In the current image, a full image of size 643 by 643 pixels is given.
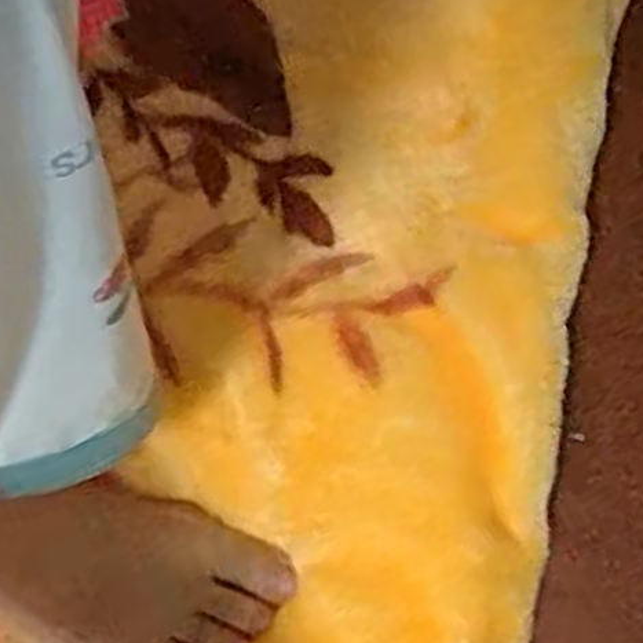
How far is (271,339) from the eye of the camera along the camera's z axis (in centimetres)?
54.2

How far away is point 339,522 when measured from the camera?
0.52 m

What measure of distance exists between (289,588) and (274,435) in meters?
0.07

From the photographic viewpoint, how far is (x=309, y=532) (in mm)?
524

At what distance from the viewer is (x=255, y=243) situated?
0.55 m

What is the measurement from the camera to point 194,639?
0.53 metres

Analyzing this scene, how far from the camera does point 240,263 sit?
549 millimetres

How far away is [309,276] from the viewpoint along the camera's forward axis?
0.53 m

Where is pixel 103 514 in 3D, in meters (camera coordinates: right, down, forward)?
(-0.101, 0.090, 0.544)

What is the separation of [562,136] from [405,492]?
0.18 metres

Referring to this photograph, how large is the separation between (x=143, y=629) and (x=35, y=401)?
187 mm

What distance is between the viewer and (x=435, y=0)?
54.1cm

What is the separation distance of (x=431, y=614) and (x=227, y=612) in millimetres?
97

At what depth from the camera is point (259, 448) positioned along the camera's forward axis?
0.53m

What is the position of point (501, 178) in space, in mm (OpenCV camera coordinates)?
(86, -68, 509)

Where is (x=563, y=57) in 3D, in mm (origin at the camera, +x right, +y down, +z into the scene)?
(116, -127, 507)

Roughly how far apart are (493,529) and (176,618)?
154 millimetres

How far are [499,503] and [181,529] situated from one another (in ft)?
0.50
